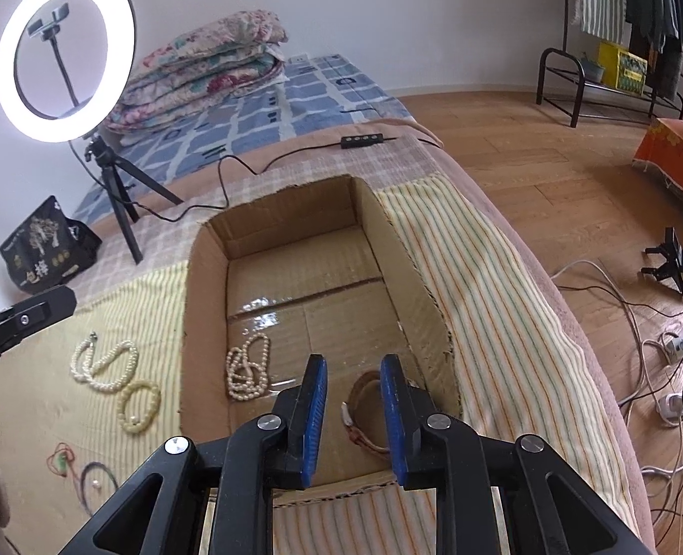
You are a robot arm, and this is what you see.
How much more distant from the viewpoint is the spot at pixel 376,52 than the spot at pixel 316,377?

45.8 inches

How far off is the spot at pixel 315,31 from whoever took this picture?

44.8 inches

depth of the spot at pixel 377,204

10.1 inches

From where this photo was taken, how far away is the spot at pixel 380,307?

10.3 inches

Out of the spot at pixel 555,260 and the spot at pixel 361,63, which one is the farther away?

the spot at pixel 361,63

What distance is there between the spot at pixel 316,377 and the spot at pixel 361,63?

65.1 inches

